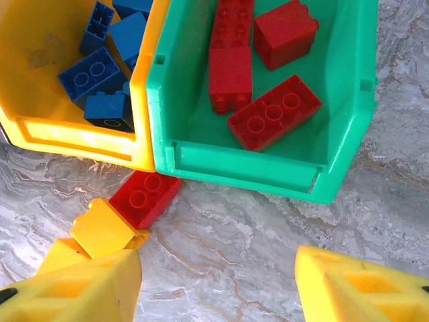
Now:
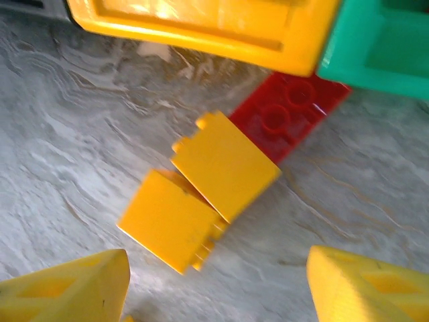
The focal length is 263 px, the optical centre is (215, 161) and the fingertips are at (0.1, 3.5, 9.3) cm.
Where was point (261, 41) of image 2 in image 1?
[121, 155]
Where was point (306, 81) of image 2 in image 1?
[156, 174]
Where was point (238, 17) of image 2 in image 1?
[106, 143]
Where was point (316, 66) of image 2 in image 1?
[154, 168]
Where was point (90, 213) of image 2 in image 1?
[22, 274]
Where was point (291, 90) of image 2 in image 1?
[147, 180]
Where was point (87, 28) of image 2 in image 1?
[21, 147]
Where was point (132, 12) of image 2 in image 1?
[47, 139]
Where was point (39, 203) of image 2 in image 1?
out of view
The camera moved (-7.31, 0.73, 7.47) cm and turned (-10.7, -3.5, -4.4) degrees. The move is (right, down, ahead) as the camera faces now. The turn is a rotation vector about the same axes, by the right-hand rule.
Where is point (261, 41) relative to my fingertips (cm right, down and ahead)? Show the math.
Same point in image 1: (121, 155)
Lens distortion: small
With the camera's turn undone = (121, 155) rotated by (10.7, 3.5, 4.4) degrees = (139, 99)
Disparity in x = 139 - 261 = -122 px
Pixels from centre = 139 - 215 = -76 px
Depth = (focal length * move right - pixels from centre * move ahead) / disparity = (263 * (-7.31) - (-76) * 7.47) / (-122) = (-1922.53 - (-567.72)) / (-122) = -1354.81 / (-122) = 11.1 cm
Right of the camera = (x - centre x) * depth / focal length = (261 - 215) * 11.1 / 263 = 1.9 cm
Down from the camera = (y - centre y) * depth / focal length = (41 - 161) * 11.1 / 263 = -5.1 cm
Offset = (right, down, depth) - fingertips = (1.9, -5.1, 11.1) - (0.1, 3.5, 9.3) = (1.8, -8.6, 1.8) cm
Would closing now pinch that exact spot? no
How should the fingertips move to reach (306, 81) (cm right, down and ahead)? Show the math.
Same point in image 1: (156, 174)
Lens distortion: small
With the camera's turn undone = (156, 174) rotated by (10.7, 3.5, 4.4) degrees = (173, 121)
Disparity in x = 173 - 306 = -133 px
Pixels from centre = 173 - 215 = -42 px
Depth = (focal length * move right - pixels from centre * move ahead) / disparity = (263 * (-7.31) - (-42) * 7.47) / (-133) = (-1922.53 - (-313.74)) / (-133) = -1608.79 / (-133) = 12.1 cm
Right of the camera = (x - centre x) * depth / focal length = (306 - 215) * 12.1 / 263 = 4.2 cm
Down from the camera = (y - centre y) * depth / focal length = (81 - 161) * 12.1 / 263 = -3.7 cm
Offset = (right, down, depth) - fingertips = (4.2, -3.7, 12.1) - (0.1, 3.5, 9.3) = (4.1, -7.2, 2.8) cm
Would closing now pinch that exact spot? no
